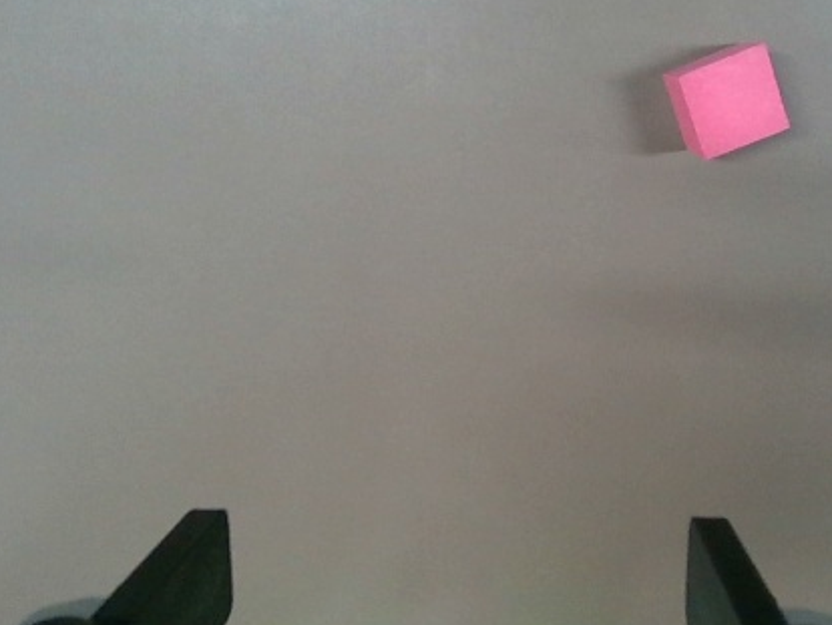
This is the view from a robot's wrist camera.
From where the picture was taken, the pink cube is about 512 millimetres away.
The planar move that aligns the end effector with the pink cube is 154 millimetres right and 139 millimetres up.
